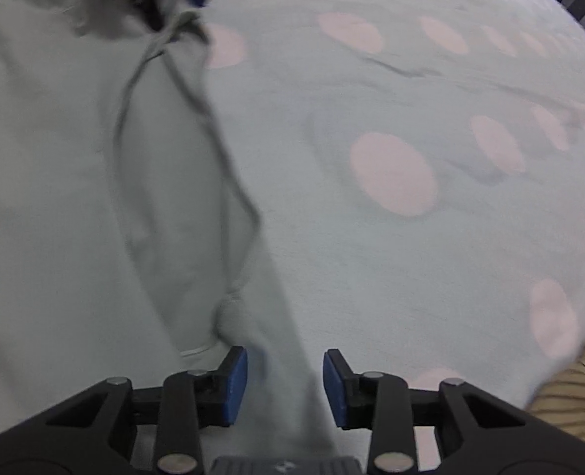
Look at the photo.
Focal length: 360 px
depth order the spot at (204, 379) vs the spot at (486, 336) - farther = the spot at (486, 336)
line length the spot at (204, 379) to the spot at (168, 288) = 0.103 m
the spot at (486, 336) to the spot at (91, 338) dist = 0.248 m
